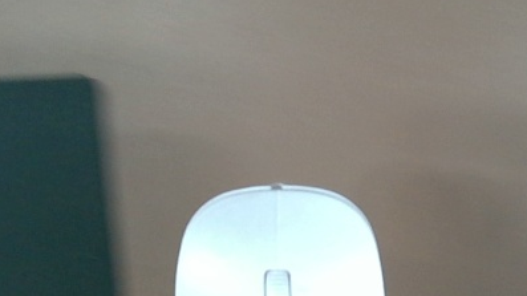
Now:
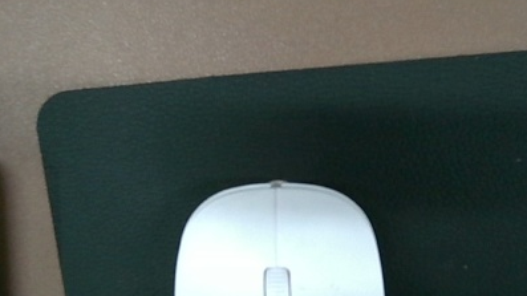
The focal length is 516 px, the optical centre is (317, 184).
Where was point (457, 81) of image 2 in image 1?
[31, 86]
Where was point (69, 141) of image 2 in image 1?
out of view
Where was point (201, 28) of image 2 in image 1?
out of view
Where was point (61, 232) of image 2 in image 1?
out of view
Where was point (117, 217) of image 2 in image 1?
out of view
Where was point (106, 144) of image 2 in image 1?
out of view
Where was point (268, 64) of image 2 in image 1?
out of view
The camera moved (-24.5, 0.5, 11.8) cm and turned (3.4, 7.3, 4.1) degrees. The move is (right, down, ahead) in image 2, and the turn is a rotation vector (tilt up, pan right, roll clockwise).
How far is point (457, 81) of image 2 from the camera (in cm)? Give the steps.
Same point in image 1: (31, 86)
Lens distortion: small
With the camera's turn undone = (31, 86) rotated by (-3.4, -7.3, -4.1) degrees = (-65, 135)
Shift in x = -65 - 457 = -522 px
Pixels from centre = -65 - 317 = -382 px
Depth = (focal length * move right - pixels from centre * move ahead) / shift = (516 * (-24.5) - (-382) * 11.8) / (-522) = (-12642 - (-4507.6)) / (-522) = -8134.4 / (-522) = 15.6 cm
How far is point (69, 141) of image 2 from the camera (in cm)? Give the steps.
Same point in image 1: out of view, so can't triangulate
Depth ~ 15.4 cm
